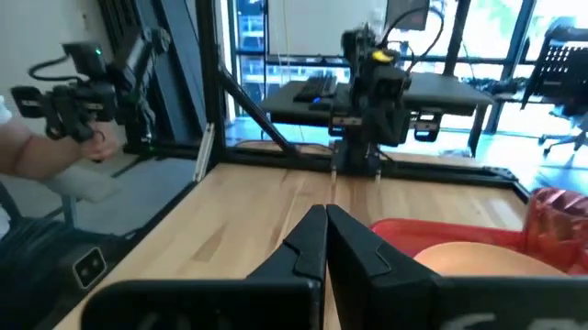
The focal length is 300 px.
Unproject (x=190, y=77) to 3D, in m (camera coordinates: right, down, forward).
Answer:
(-1.069, -0.878, 2.919)

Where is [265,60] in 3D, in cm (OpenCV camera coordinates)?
(-37.7, -120.6, 336.2)

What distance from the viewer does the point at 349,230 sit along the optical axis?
0.269 ft

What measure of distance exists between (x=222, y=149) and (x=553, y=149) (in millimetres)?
3837

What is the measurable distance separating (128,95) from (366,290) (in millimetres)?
831

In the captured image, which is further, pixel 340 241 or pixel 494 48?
pixel 494 48

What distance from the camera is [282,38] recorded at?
10.543 feet

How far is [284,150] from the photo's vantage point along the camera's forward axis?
0.770 metres

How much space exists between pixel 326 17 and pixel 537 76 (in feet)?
6.289

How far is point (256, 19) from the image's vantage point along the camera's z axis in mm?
3294

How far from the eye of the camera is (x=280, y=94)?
1231 mm

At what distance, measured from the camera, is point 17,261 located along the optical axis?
58.3 cm

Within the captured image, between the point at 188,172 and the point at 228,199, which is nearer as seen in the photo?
the point at 228,199

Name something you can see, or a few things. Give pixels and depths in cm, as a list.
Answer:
- cup [558, 225]: 41.9 cm

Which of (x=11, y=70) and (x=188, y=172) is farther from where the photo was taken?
(x=11, y=70)

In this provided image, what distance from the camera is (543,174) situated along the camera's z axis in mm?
2729

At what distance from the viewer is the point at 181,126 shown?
290.9 centimetres

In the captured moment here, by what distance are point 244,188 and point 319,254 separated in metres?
0.625
